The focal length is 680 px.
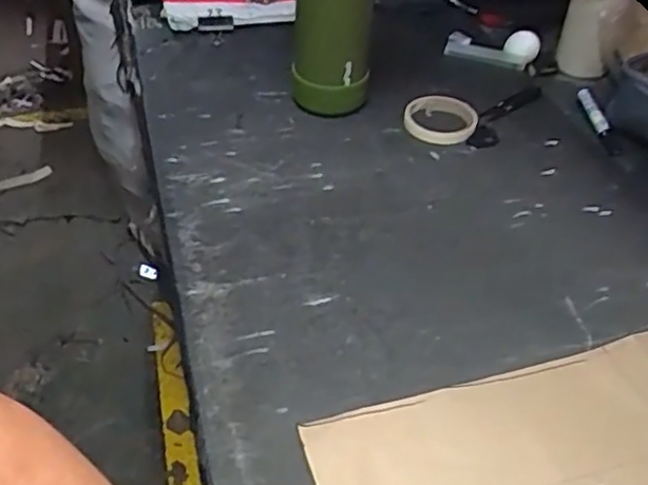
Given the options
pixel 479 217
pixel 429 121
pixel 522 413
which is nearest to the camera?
pixel 522 413

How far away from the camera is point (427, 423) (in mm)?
520

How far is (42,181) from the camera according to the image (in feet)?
6.968

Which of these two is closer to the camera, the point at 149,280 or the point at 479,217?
the point at 479,217

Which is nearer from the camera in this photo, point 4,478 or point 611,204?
point 4,478

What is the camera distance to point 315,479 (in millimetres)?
479

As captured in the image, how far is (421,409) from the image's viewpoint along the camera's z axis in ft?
1.736

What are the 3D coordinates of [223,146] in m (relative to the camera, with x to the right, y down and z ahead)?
(-0.116, -0.111, 0.780)

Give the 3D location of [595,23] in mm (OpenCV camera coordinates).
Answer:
(366, -295, 915)

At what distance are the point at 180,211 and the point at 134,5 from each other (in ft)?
1.934

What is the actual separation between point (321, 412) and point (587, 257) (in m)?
0.318

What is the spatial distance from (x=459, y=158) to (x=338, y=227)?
19.8 centimetres

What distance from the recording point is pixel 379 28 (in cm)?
102.6

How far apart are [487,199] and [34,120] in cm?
216.7

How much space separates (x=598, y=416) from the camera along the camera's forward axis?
0.535 metres

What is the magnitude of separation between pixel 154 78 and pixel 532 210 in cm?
50.2

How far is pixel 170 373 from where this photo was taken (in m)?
1.589

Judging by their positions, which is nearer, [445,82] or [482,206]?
[482,206]

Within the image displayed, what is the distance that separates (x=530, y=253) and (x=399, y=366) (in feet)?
0.668

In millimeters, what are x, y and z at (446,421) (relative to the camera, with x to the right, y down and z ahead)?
(95, 138, 523)

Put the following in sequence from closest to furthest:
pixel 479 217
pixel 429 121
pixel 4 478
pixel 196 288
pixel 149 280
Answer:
1. pixel 4 478
2. pixel 196 288
3. pixel 479 217
4. pixel 429 121
5. pixel 149 280

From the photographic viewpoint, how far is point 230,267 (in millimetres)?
633

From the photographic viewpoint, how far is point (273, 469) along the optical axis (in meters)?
0.486
